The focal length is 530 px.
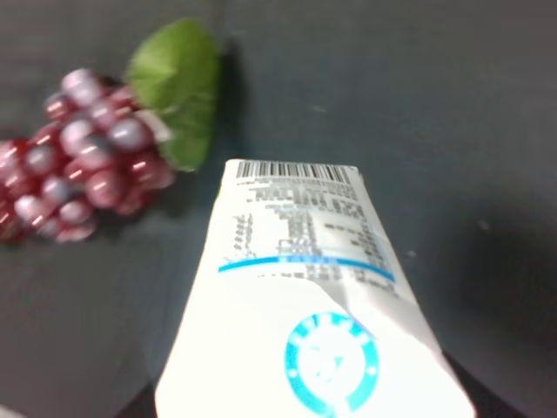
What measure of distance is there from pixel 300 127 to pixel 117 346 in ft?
0.66

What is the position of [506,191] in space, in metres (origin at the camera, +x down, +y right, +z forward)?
(-0.010, 0.122, 0.289)

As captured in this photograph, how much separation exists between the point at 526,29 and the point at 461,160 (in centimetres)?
7.2

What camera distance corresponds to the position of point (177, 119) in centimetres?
26.2

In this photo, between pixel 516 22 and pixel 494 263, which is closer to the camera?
pixel 516 22

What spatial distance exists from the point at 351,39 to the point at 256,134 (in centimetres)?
7.5

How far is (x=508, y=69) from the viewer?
274 millimetres

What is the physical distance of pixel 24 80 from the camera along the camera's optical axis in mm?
335

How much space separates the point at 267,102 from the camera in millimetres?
307

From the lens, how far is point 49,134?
0.907 ft

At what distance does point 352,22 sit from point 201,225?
0.15 meters

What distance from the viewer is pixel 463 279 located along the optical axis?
0.30 meters

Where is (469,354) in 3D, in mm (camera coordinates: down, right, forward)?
(86, 111, 315)

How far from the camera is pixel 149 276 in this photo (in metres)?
0.35

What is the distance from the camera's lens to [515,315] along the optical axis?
30.3 cm

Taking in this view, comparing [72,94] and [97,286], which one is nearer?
[72,94]

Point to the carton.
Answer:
(305,323)

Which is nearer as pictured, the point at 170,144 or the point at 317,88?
the point at 170,144
